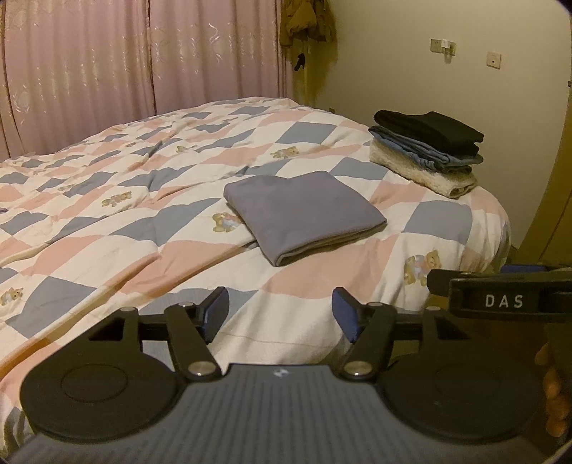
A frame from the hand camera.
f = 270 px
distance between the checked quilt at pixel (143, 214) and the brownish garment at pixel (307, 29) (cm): 196.5
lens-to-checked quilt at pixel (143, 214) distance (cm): 51.9
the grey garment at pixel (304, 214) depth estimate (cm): 43.6
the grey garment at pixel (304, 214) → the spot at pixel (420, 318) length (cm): 35.7
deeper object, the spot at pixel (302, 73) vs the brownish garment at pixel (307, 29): spot at pixel (302, 73)
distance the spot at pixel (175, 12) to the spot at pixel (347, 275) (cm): 213.2
